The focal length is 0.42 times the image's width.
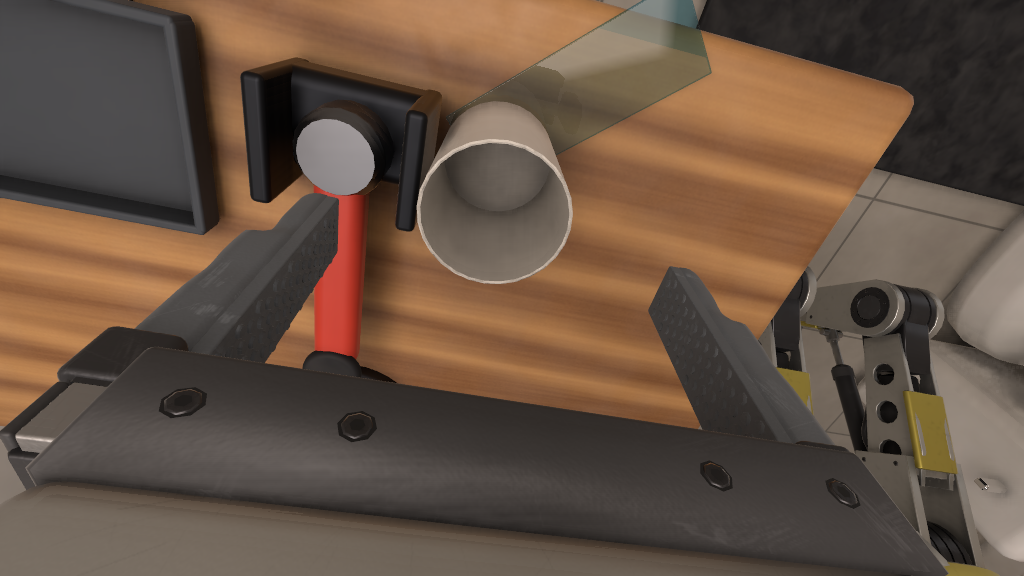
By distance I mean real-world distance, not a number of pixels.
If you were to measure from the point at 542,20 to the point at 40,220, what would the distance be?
0.335 meters

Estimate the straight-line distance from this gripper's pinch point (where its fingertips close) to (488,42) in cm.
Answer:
14.6

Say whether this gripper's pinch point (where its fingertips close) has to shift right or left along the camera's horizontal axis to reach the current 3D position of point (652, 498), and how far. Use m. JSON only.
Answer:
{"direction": "right", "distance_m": 0.020}

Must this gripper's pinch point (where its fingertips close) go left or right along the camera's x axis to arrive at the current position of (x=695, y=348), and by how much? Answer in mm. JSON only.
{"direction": "right", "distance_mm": 55}

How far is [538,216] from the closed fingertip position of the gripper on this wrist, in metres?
0.105

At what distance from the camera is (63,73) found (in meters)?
0.236

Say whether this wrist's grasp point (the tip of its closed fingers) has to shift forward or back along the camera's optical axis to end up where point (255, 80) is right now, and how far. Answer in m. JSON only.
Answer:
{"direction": "forward", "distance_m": 0.037}

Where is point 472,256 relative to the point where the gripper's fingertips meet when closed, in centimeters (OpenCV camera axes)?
(-1.8, -0.6, 7.6)

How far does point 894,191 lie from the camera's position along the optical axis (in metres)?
1.107

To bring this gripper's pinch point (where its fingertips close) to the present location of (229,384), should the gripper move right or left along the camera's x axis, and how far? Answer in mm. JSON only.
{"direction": "left", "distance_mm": 35}

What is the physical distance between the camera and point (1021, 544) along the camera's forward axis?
39.09 inches

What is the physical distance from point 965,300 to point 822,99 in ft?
4.772

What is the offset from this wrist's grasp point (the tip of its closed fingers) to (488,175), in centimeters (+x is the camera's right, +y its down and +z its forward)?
(-1.2, -5.8, 11.7)

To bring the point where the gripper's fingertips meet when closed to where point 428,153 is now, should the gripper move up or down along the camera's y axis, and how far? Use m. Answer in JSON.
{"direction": "up", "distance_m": 0.059}

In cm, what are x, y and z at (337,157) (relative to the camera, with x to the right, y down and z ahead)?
(-8.2, -6.1, 21.0)

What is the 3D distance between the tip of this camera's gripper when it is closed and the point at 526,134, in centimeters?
7.3

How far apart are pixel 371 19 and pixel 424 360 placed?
0.231 metres

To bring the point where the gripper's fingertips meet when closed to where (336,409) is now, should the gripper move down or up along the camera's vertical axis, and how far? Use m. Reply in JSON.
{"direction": "down", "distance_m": 0.026}

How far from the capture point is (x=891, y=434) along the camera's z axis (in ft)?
2.343

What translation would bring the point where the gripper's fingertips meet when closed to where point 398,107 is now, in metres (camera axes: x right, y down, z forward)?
(-0.055, -0.080, 0.072)
